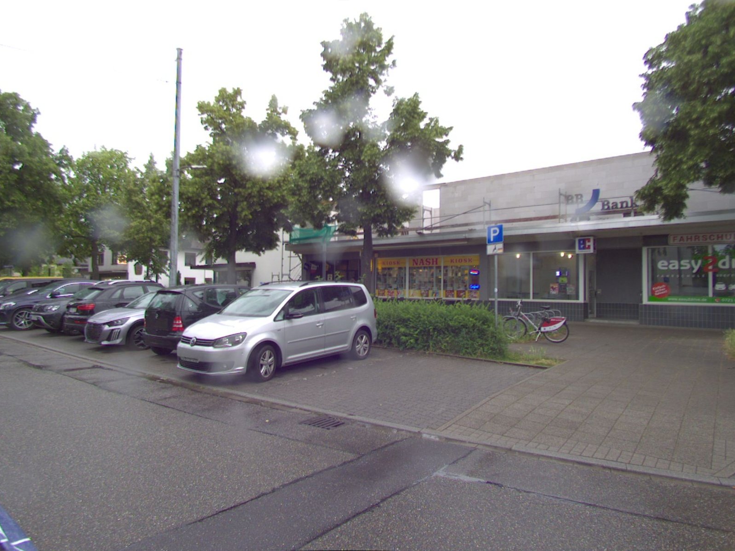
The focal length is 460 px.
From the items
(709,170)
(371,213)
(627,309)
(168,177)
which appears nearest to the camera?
(709,170)

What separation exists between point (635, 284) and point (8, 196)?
3257 cm

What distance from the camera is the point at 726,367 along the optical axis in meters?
8.87

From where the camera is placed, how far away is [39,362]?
9595mm

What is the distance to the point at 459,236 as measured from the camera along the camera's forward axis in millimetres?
20465

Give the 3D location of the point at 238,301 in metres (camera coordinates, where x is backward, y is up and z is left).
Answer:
(-8.79, -0.50, 2.51)

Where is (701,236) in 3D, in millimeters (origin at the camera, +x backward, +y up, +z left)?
(-16549, 1314, -11631)

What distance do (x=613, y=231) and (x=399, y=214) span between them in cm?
808

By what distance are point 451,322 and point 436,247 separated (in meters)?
11.3

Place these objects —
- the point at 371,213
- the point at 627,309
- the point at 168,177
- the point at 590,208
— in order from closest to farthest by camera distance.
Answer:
1. the point at 371,213
2. the point at 590,208
3. the point at 627,309
4. the point at 168,177

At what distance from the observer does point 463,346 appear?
10.2 meters

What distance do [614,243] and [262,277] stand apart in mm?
25439

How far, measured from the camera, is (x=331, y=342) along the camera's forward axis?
28.9ft

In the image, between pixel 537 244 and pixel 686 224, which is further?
pixel 537 244

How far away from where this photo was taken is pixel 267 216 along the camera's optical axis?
23.7 meters

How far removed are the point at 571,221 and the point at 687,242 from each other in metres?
3.89

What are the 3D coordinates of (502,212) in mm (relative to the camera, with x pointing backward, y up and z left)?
(-20505, 2707, -5930)

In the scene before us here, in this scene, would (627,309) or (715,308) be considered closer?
(715,308)

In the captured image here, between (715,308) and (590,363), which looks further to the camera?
(715,308)

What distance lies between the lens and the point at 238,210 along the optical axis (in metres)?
24.0

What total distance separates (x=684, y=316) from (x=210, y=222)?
62.4 feet

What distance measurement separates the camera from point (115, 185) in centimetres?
3395

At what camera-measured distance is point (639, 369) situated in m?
8.74
